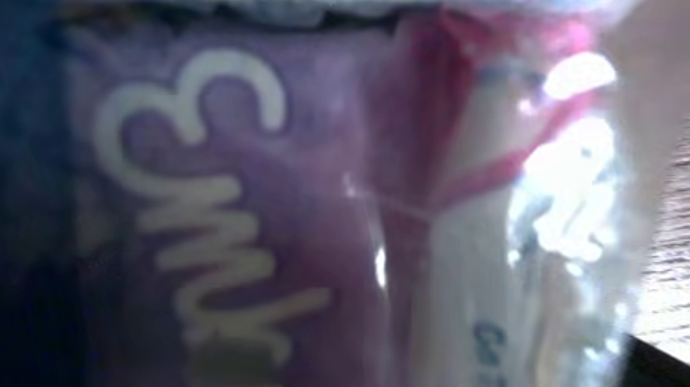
Under 60 mm from the camera, point (621, 268)?
=> no
Tell me the distance from the camera to point (654, 80). Use millimetres.
=> 94 mm
Which is farther out, point (660, 231) or point (549, 9)?
=> point (660, 231)
Tell me how far into the scene point (660, 154) sits, measured from the camera. Use millimetres.
=> 100 mm
Depth estimate for point (654, 327), please. Use millimetres.
=> 116 mm
From the camera, how far is point (653, 369)? Use millimetres.
=> 75 mm
What's the straight distance from point (660, 154) over to point (654, 80)? Use millimetres.
=> 15 mm
